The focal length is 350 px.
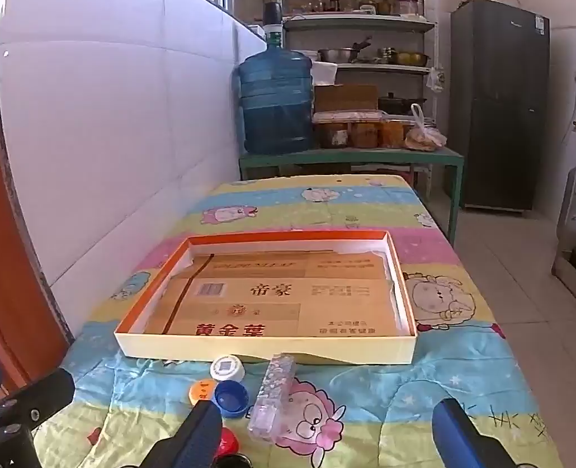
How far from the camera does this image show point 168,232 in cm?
66.6

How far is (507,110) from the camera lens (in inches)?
69.74

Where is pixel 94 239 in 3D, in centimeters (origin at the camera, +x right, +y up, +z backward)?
(-27.5, 0.7, -43.6)

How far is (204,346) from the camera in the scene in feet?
0.988

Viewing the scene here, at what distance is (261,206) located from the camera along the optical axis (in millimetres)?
716

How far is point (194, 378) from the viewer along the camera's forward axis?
289mm

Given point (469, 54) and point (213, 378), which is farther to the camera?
point (469, 54)

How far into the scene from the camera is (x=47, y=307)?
1.082 feet

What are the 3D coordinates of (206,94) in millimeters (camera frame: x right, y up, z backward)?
(-231, 395, -885)

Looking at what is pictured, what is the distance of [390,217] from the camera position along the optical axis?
61.4 centimetres

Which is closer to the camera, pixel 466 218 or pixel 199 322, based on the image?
pixel 199 322

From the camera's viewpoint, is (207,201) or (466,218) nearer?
(207,201)

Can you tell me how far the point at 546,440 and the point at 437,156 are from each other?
3.629ft

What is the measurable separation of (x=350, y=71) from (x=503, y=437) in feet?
7.875

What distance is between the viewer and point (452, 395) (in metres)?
0.242

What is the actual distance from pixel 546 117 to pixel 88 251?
249.3cm

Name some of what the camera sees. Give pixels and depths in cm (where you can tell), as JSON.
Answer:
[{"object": "blue cap", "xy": [231, 399], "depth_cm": 25.2}, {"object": "small orange cap", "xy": [203, 390], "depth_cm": 26.4}, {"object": "white cap", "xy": [227, 367], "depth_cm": 28.6}, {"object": "red cap", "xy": [225, 440]}]

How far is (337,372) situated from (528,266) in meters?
1.589
